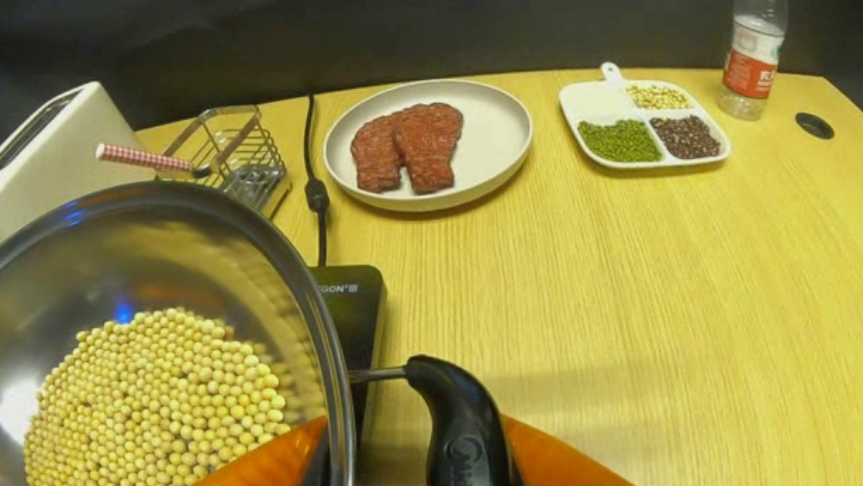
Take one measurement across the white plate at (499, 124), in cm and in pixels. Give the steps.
Physical span ~ 20.7 cm
Opposite edges: (324, 145), (530, 145)
Span in pixels = 530 - 324 = 206 px
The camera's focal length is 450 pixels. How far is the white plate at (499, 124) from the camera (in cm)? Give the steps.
Distance = focal length * physical span / span in pixels = 450 * 20.7 / 206 = 45.2 cm
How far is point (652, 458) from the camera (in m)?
0.21
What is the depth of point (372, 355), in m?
0.26
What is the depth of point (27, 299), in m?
0.21
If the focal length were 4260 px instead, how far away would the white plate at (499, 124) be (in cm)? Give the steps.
Distance = focal length * physical span / span in pixels = 4260 * 20.7 / 206 = 428.1 cm
